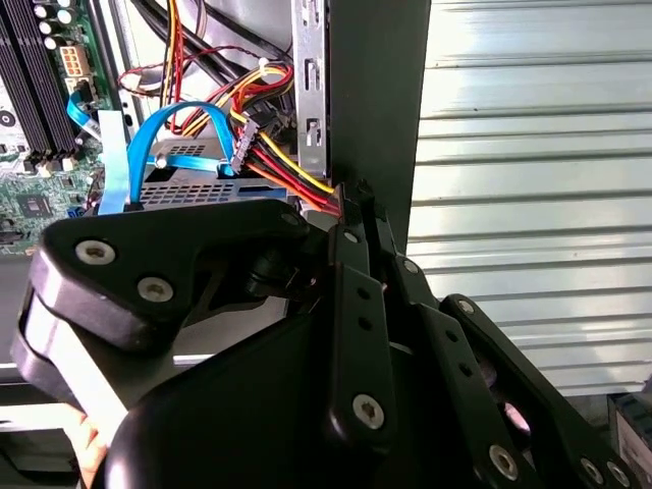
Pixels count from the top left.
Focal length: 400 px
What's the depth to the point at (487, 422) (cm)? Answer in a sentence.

Looking through the camera, the point at (487, 422) is about 7.4 cm away.

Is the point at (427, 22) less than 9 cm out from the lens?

no

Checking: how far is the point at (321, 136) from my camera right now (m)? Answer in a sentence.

The point at (321, 136) appears at a camera distance of 0.164 m.

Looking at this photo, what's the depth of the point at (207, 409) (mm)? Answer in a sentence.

The range from the camera to the point at (207, 409) is 61 mm.

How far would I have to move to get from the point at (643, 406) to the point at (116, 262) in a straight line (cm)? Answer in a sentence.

The vector from the point at (643, 406) to the point at (116, 262) has a length of 70.1 cm.

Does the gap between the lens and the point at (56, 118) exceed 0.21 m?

yes

